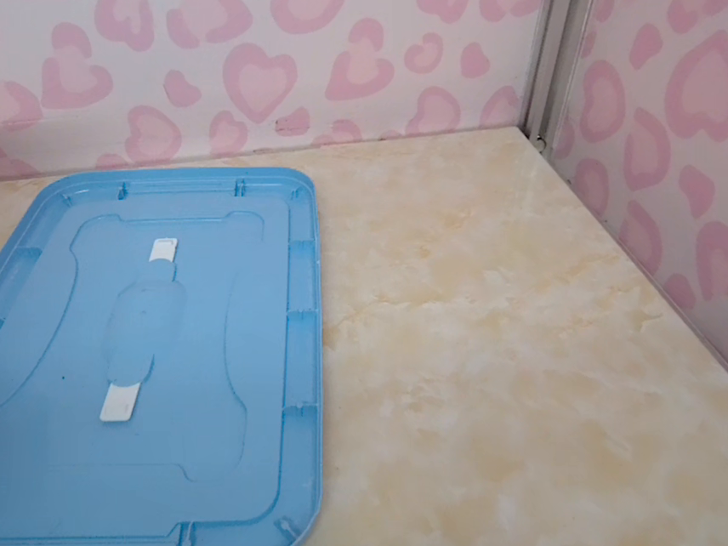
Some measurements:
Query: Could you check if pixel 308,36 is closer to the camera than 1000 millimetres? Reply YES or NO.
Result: YES
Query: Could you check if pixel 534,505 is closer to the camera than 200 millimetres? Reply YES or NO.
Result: NO
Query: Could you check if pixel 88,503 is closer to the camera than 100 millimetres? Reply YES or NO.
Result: NO
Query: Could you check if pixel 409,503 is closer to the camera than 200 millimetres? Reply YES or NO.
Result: NO
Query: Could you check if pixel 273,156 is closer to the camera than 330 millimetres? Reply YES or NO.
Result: NO
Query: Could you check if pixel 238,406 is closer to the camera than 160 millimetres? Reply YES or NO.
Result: NO
